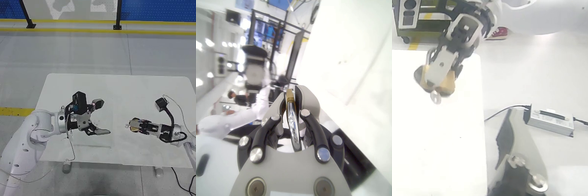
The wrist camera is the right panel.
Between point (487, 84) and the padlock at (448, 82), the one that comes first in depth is the padlock at (448, 82).
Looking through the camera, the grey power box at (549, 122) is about 1.3 meters away.
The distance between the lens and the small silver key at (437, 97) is 0.2 meters.
